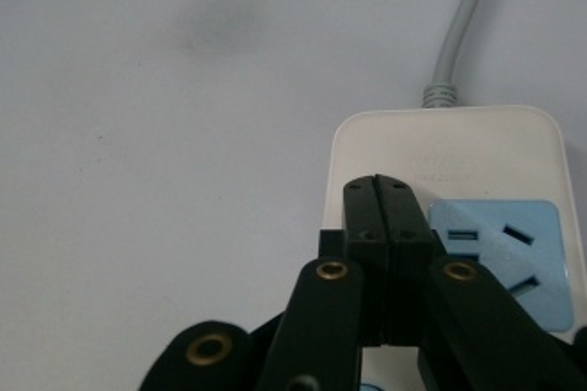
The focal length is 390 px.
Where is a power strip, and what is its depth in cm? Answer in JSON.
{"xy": [477, 157], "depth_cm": 11.4}
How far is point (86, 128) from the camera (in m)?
0.198
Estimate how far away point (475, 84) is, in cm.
15.7
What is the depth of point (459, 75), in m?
0.160
